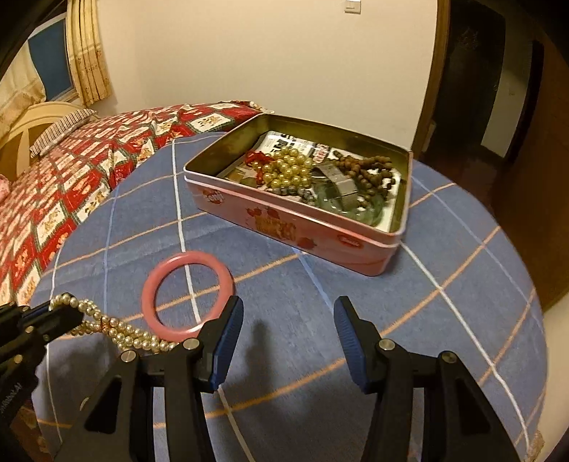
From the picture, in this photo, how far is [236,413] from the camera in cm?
9.8

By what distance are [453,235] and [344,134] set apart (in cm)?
16.9

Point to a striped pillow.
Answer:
(61,126)

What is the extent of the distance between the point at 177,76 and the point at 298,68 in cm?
105.8

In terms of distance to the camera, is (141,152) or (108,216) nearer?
(108,216)

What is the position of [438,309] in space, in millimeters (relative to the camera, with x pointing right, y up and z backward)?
(122, -60, -137)

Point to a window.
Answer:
(50, 60)

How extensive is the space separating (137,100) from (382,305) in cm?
247.4

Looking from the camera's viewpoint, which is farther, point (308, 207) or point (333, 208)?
point (333, 208)

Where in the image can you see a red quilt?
[68,183]

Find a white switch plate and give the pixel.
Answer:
(353, 6)

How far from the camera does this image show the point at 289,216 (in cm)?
16.1

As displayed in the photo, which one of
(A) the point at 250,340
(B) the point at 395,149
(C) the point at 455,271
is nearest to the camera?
(A) the point at 250,340

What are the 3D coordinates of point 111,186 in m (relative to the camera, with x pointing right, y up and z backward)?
(-0.280, 0.076, -0.275)

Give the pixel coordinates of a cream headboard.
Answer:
[28,121]

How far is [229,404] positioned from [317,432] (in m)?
0.056

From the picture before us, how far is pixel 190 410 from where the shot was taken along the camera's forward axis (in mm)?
43

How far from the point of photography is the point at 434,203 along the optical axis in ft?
0.699

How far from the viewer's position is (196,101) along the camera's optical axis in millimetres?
1483

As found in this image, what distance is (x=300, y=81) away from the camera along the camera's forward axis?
1.107m

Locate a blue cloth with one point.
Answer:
(104, 247)

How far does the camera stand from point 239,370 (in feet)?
0.387

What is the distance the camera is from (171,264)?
0.172 metres
